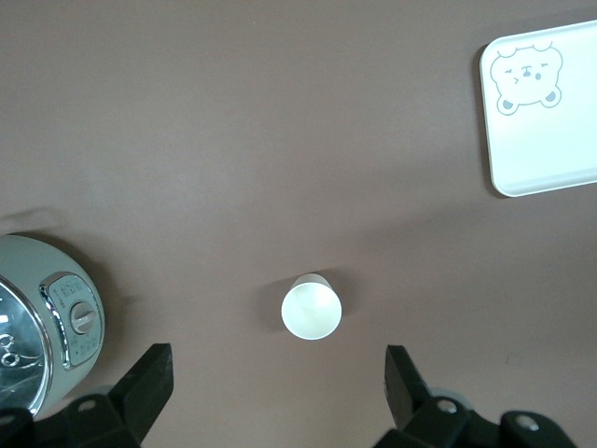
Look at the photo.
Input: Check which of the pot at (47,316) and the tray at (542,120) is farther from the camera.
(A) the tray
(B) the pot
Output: (A)
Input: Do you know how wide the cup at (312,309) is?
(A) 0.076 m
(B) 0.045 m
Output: (A)
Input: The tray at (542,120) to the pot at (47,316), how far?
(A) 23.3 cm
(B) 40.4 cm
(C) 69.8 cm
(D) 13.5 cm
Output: (C)
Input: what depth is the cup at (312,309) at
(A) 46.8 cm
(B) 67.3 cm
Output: (A)
